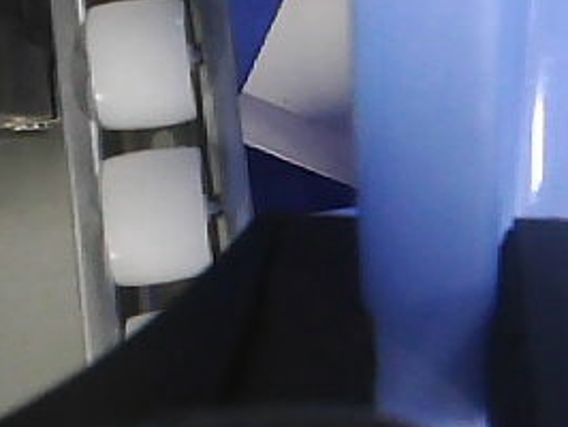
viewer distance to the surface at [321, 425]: 8 cm
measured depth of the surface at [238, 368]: 9 cm
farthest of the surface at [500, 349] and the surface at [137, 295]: the surface at [137, 295]
